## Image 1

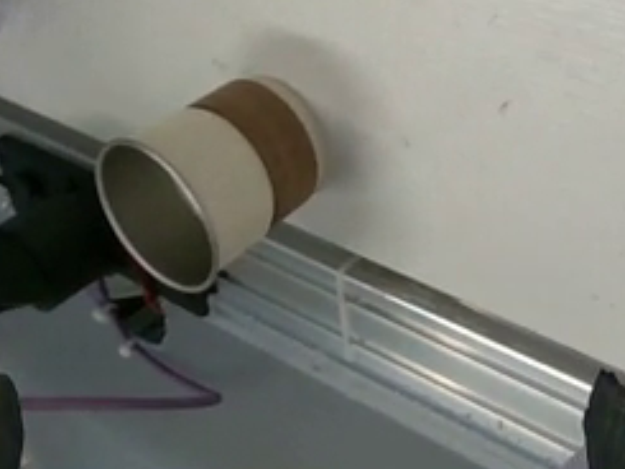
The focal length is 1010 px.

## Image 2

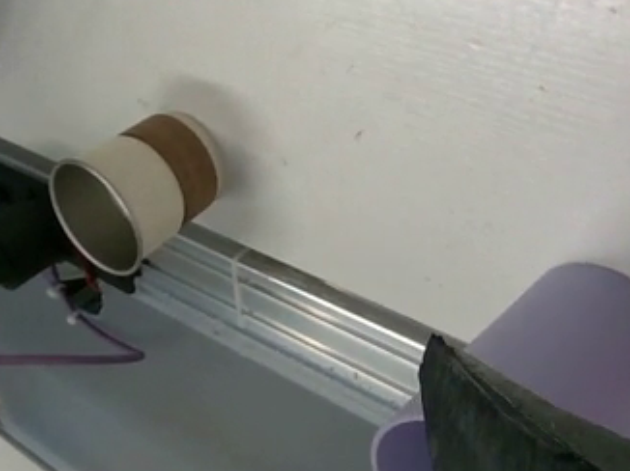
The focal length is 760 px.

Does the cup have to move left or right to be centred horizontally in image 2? Right.
